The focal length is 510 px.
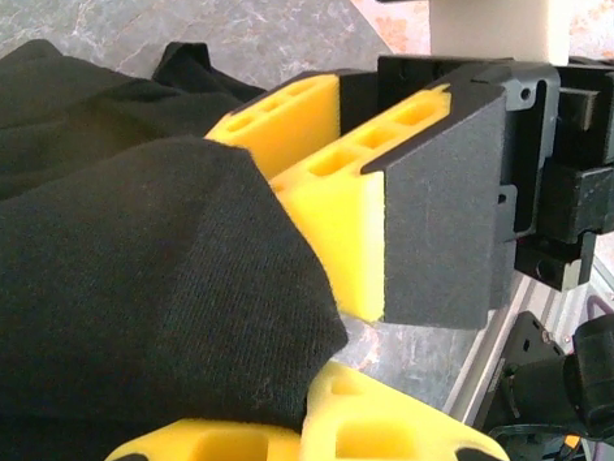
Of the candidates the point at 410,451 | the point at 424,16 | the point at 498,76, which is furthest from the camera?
the point at 424,16

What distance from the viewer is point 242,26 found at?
47.3cm

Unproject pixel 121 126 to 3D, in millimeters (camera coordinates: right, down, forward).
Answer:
(-112, -63, 304)

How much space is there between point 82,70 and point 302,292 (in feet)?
0.895

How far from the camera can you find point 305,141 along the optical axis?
0.546ft

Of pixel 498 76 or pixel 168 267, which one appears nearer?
pixel 168 267

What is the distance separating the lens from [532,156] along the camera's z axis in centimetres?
12.8

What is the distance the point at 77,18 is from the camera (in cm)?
36.7

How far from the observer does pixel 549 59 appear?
0.141 m

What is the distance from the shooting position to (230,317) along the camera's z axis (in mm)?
79

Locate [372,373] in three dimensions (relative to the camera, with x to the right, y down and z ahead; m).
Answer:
(0.050, 0.108, 0.397)

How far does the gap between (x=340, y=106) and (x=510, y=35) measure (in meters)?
0.056

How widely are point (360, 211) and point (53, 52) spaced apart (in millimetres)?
277

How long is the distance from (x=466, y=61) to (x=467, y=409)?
1.193 ft

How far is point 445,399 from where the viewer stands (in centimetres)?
43.1

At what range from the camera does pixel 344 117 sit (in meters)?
0.172

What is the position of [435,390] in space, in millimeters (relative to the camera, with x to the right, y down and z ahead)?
(105, 130, 428)

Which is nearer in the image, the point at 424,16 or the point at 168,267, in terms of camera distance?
the point at 168,267

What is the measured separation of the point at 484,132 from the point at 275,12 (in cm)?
45.7

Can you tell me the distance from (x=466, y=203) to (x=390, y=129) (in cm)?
2.3

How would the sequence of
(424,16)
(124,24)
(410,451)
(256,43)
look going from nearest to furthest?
1. (410,451)
2. (124,24)
3. (256,43)
4. (424,16)

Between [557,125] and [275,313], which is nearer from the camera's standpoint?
[275,313]

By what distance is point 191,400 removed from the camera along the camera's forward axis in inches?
2.91
